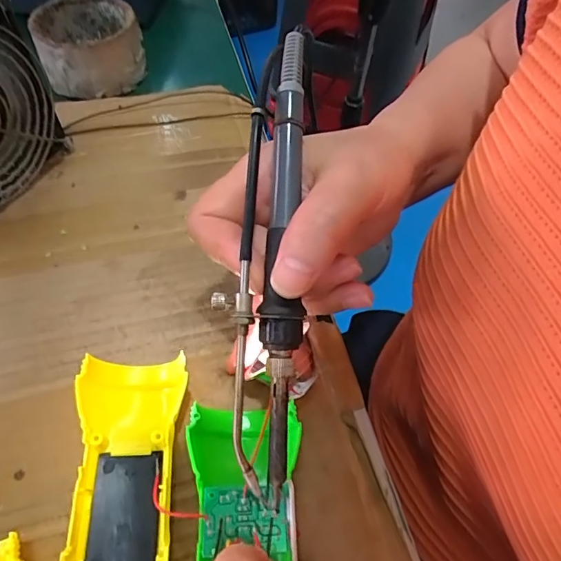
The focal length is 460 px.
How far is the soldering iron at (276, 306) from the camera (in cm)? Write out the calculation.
Opposite edges: (288, 33), (276, 511)
True span across the view ≈ 21.5 cm
Span in the image = sqrt((288 - 276)^2 + (511 - 33)^2) = 478 px
Distance from the camera = focal length * true span / span in the image = 460 * 21.5 / 478 = 20.7 cm
